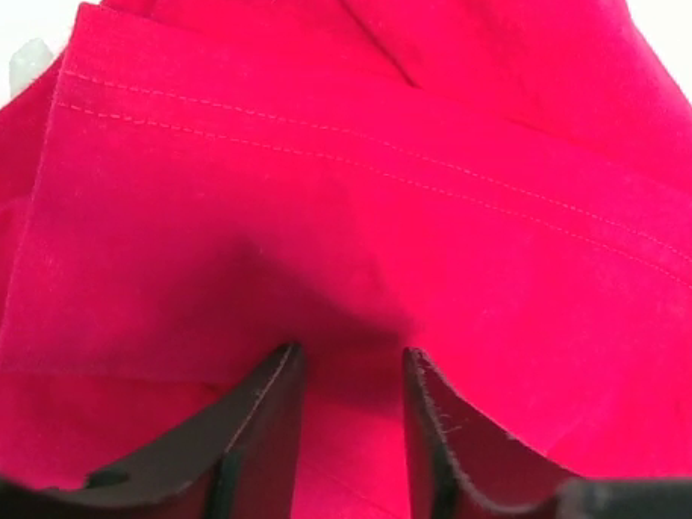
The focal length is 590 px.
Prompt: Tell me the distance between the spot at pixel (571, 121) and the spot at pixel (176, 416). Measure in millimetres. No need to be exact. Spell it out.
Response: one hundred twenty-four millimetres

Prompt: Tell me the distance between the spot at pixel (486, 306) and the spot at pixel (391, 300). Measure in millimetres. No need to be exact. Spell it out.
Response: twenty-seven millimetres

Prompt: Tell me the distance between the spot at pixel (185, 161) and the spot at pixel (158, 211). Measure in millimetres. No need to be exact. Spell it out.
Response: thirteen millimetres

